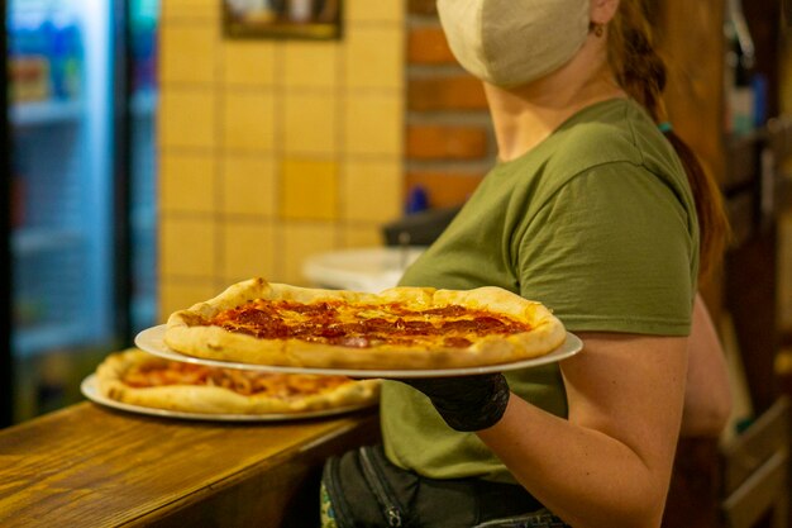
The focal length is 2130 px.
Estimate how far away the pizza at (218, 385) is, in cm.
232.5
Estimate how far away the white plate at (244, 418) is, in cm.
227.1
